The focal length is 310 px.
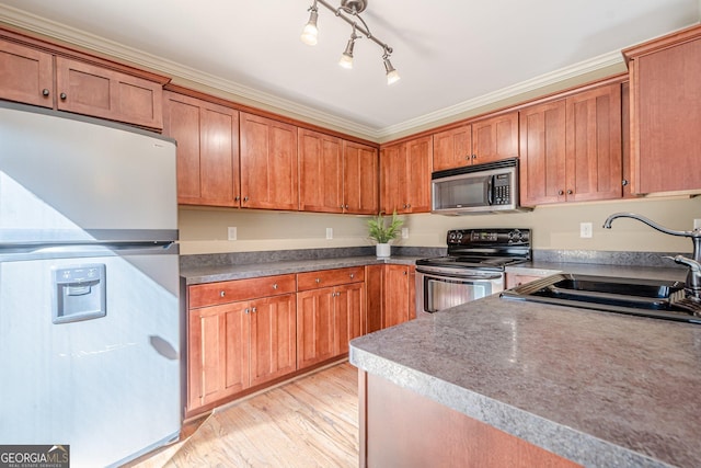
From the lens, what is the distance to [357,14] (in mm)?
1781

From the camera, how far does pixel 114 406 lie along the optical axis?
157 cm

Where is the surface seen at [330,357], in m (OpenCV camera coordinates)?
(-0.18, 1.09, 2.75)

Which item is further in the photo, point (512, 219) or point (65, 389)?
point (512, 219)

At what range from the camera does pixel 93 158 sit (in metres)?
1.53

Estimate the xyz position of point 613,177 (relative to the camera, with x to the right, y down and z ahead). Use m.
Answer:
(1.82, -0.39, 2.16)

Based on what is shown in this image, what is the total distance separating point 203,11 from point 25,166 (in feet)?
3.97

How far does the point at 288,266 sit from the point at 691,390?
2299 millimetres

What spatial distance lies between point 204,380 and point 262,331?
1.55ft

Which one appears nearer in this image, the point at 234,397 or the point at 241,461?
the point at 241,461

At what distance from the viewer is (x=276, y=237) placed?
118 inches

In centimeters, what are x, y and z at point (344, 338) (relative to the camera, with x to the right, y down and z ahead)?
(-6, 95, 286)

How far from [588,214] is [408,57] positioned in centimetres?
187

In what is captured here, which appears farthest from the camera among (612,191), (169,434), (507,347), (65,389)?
(612,191)

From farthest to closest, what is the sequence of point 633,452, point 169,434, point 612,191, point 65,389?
point 612,191
point 169,434
point 65,389
point 633,452

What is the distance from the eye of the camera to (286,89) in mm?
2771

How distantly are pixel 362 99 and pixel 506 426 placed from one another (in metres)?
2.97

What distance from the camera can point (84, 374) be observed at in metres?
1.49

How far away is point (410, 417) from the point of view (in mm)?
699

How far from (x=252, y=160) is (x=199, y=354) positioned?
148 centimetres

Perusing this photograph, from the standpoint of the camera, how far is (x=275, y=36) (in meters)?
2.03

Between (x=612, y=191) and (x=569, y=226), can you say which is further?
(x=569, y=226)

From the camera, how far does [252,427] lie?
77.0 inches
